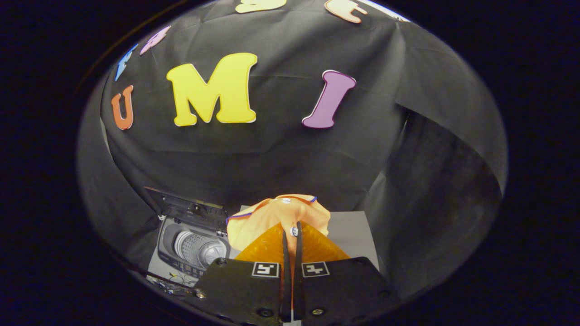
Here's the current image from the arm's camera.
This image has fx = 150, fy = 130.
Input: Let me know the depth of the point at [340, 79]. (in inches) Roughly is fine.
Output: It's about 15 inches away.
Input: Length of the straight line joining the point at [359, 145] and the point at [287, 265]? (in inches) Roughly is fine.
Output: Around 24 inches, point to point.
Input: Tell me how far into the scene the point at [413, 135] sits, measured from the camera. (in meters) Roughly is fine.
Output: Somewhere near 0.44 meters.
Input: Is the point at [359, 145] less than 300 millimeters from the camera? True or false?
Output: False.
